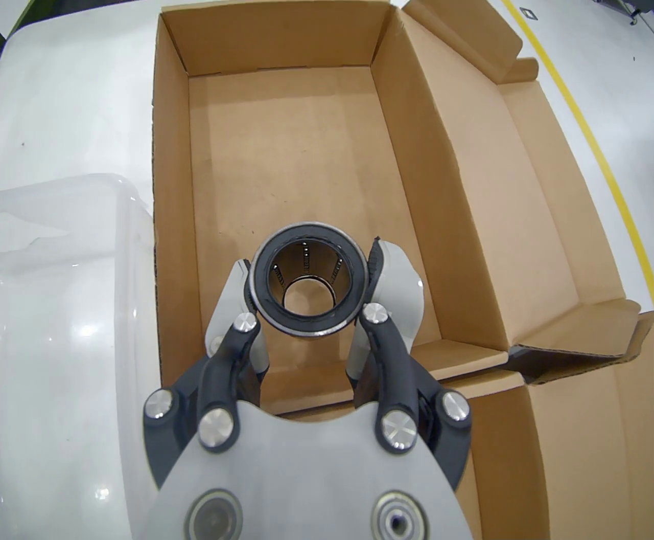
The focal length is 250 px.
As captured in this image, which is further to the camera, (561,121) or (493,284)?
(561,121)

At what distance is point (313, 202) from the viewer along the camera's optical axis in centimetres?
23.2

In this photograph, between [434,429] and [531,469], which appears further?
[531,469]

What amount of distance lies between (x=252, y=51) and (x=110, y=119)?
0.16 meters

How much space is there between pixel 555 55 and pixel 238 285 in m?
2.27

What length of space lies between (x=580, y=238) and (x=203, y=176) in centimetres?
42.9

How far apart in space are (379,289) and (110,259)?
0.767 ft

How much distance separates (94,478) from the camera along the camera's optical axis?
171mm

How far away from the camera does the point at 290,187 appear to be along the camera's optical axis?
0.23 meters

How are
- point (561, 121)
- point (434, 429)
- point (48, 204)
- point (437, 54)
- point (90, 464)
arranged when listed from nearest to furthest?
point (434, 429) < point (48, 204) < point (90, 464) < point (437, 54) < point (561, 121)

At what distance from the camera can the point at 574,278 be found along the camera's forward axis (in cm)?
26.3

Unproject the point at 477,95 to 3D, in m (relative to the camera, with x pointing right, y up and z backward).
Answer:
(0.171, 0.176, -0.249)

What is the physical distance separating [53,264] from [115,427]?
0.15 metres

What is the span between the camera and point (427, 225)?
0.708ft

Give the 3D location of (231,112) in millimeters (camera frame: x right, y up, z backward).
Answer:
(-89, 150, -245)

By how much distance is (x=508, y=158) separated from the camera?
0.788ft

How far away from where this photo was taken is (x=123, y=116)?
0.24 meters

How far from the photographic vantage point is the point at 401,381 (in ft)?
0.22

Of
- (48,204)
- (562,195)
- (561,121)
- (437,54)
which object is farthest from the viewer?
(561,121)

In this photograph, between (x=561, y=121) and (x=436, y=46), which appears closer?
(x=436, y=46)

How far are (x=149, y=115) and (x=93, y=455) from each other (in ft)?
1.02

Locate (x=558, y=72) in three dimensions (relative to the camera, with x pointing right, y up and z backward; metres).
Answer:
(1.398, 1.087, -1.249)

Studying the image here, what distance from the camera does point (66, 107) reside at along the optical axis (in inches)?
9.32
